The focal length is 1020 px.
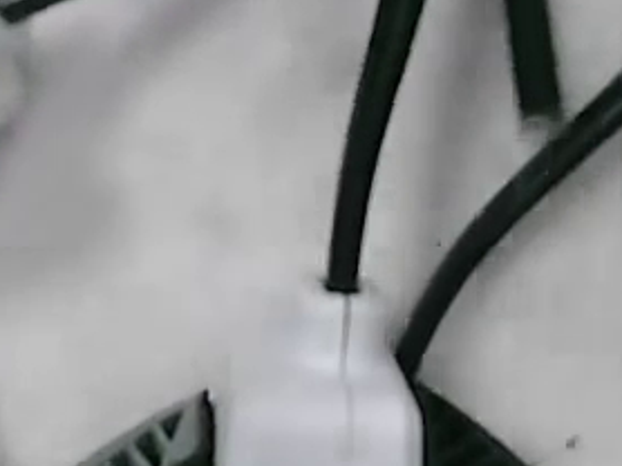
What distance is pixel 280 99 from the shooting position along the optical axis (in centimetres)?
10.3

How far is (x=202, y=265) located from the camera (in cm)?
11.0

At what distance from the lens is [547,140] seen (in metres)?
0.100

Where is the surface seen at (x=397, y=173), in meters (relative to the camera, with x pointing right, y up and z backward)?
(0.009, 0.006, -0.102)

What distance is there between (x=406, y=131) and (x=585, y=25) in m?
0.019

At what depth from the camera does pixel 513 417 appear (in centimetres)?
11.1

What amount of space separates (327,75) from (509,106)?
1.8 centimetres

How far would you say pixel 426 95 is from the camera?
0.099m

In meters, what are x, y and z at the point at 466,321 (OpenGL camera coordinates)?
(0.016, -0.009, -0.107)

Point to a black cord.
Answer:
(392, 45)

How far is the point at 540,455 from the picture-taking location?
112 millimetres

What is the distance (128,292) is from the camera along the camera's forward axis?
0.369ft

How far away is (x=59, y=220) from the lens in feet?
0.360

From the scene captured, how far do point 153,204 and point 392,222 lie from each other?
26 mm

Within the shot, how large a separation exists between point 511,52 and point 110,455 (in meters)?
0.060
